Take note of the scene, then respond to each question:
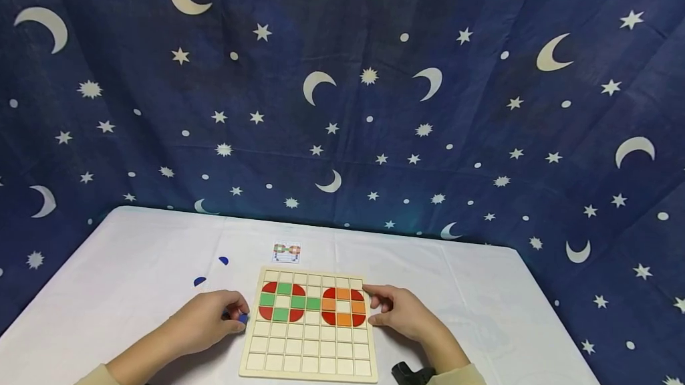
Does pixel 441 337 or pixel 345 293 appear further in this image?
pixel 345 293

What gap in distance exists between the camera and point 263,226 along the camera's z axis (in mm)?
730

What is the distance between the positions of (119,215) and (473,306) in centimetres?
81.4

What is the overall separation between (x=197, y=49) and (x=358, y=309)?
1.933 feet

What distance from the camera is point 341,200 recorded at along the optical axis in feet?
2.491

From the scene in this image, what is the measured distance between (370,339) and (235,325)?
0.239m

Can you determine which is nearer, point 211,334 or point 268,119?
point 211,334

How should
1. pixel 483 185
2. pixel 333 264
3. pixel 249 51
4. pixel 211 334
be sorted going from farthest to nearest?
pixel 483 185
pixel 333 264
pixel 249 51
pixel 211 334

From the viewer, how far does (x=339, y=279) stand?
647 millimetres

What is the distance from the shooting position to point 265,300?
0.569 metres

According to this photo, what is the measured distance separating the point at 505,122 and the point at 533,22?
194 mm

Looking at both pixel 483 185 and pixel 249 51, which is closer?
pixel 249 51

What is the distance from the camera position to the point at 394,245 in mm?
772

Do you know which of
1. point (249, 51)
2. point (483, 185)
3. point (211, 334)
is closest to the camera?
point (211, 334)

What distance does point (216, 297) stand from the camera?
1.518ft

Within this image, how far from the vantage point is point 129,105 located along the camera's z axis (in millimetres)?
564

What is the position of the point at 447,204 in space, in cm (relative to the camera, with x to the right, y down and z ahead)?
(26.0, 3.3, 79.4)

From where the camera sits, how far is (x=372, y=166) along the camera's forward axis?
0.721m

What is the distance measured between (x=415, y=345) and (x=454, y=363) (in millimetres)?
107

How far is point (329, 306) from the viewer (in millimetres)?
587

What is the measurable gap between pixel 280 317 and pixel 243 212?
0.311 meters

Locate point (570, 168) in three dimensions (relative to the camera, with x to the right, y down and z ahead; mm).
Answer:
(474, -54, 678)

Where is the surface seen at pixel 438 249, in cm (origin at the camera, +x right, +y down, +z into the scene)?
(23.9, 15.9, 78.7)
